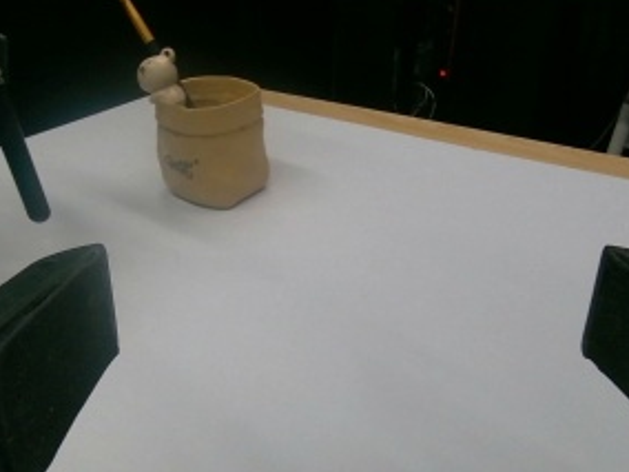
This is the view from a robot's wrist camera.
What's the depth to the pen holder?
Answer: 32.4 centimetres
What's the pen holder's width?
Answer: 7.4 centimetres
